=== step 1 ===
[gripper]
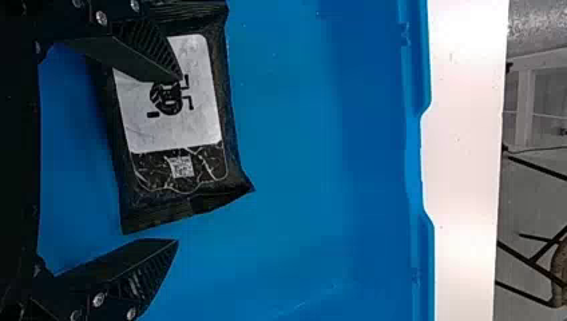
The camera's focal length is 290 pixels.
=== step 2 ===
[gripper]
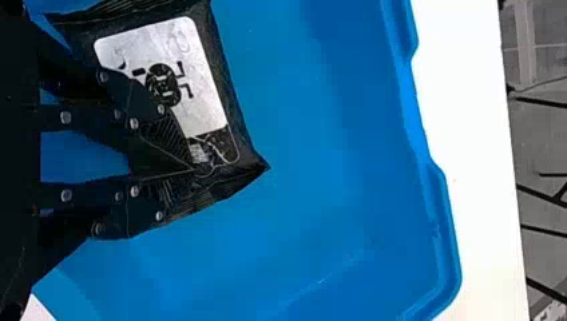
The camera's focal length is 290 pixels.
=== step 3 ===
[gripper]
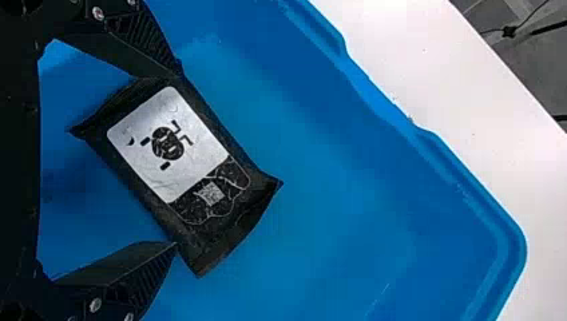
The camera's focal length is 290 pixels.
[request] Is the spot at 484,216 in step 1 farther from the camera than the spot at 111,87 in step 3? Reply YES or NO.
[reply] YES
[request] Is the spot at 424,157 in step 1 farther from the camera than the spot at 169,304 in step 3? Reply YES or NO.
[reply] YES
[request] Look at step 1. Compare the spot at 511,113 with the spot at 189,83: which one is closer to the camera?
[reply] the spot at 189,83
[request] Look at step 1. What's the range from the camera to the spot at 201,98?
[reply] about 7.0 inches
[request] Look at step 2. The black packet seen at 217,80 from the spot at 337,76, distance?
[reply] about 3.8 inches
